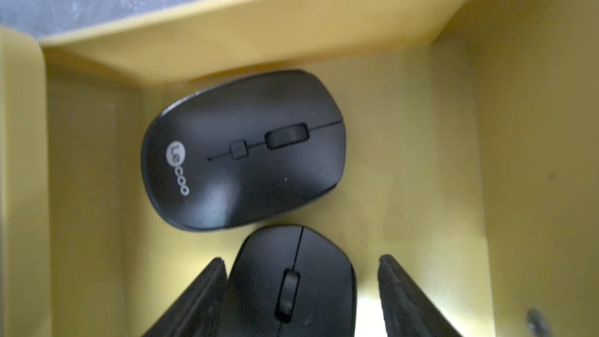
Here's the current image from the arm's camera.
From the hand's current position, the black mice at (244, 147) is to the left.
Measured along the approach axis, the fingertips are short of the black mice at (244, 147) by 2.2cm.
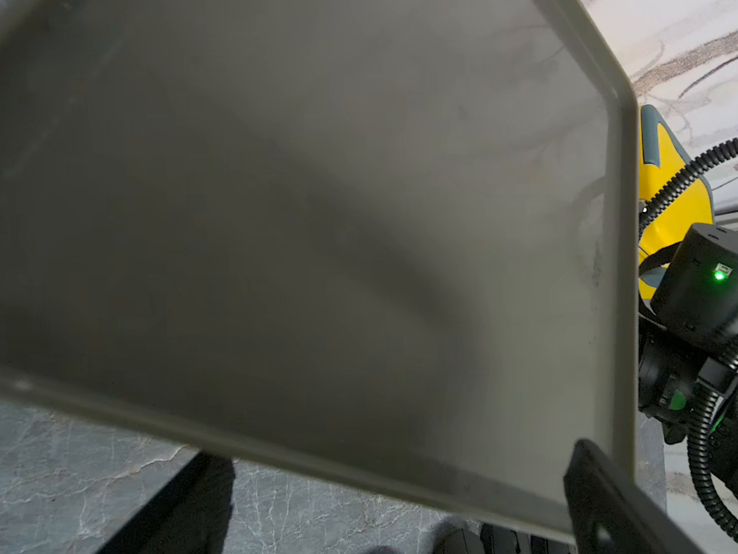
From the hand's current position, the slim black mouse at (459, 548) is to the right.
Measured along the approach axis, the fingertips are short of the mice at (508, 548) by 15.4cm.
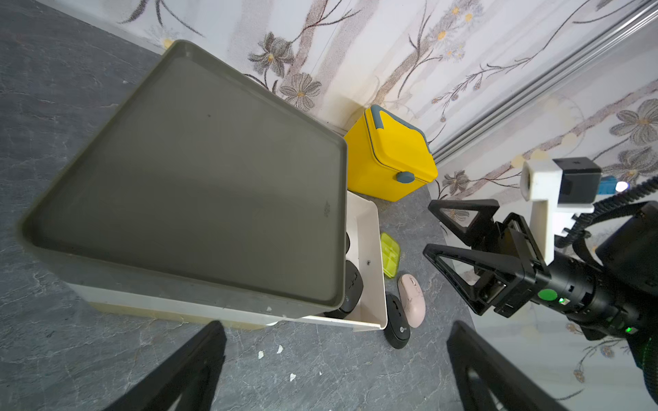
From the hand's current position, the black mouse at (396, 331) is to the right.
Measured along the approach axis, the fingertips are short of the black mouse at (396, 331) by 24.2cm.
